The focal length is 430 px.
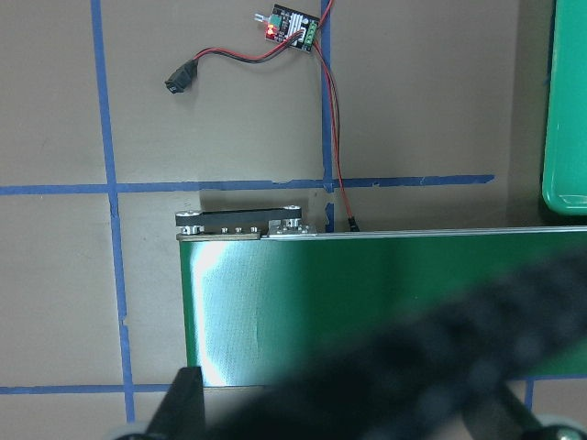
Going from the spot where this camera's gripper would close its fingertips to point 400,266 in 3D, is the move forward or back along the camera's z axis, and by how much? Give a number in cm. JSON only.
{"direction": "forward", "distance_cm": 25.3}

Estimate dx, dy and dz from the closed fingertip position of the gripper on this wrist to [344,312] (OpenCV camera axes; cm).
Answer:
(3.5, 3.2, 26.0)

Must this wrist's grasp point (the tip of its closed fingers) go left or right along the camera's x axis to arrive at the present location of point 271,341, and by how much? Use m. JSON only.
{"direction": "left", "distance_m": 0.037}

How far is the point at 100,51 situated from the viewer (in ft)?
1.485

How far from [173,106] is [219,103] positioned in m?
0.050

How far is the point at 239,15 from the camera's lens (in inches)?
17.65

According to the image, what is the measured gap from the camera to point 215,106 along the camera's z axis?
0.463m

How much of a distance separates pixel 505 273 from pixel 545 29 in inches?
10.44

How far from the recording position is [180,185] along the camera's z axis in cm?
47.5

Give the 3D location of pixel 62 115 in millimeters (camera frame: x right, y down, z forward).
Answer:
(-254, -115, 463)

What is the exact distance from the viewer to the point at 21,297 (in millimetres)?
493

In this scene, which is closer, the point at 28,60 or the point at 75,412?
the point at 28,60

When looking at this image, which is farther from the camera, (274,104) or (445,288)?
(274,104)

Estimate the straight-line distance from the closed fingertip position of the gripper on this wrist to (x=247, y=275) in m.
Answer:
0.263

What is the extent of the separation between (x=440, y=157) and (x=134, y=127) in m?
0.339

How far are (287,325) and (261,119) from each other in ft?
0.726

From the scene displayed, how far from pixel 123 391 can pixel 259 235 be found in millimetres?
276

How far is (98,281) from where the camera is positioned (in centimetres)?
49.1

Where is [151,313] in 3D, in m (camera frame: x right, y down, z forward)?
(-0.168, 0.108, 0.497)

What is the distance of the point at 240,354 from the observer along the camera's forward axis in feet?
1.400

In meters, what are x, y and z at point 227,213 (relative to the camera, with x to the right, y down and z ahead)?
(-0.069, -0.009, 0.423)

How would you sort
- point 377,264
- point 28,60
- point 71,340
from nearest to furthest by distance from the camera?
point 377,264, point 28,60, point 71,340

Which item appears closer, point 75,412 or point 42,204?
point 42,204

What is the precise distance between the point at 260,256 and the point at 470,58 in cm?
30.7

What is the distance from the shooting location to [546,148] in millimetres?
447

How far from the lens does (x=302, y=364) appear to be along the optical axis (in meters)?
0.427

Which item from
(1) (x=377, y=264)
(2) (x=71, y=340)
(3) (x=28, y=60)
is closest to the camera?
(1) (x=377, y=264)
